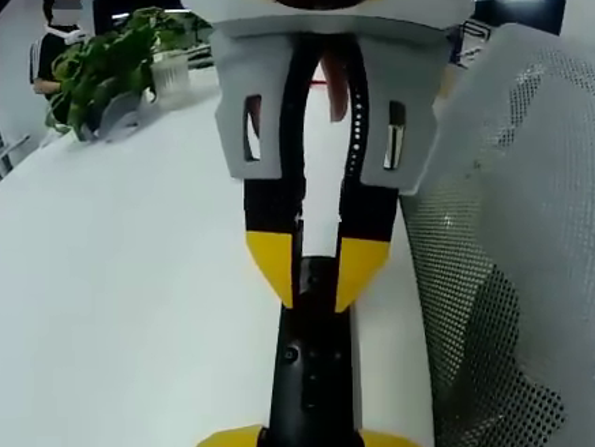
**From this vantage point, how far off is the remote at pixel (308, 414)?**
Close to 102 mm.

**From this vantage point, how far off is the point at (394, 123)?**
Close to 102 mm.

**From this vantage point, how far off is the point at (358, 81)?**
Close to 102 mm.

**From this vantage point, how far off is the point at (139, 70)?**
Close to 487 mm.

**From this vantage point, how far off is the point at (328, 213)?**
Close to 236 mm.

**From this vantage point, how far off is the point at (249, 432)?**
Close to 84 mm.

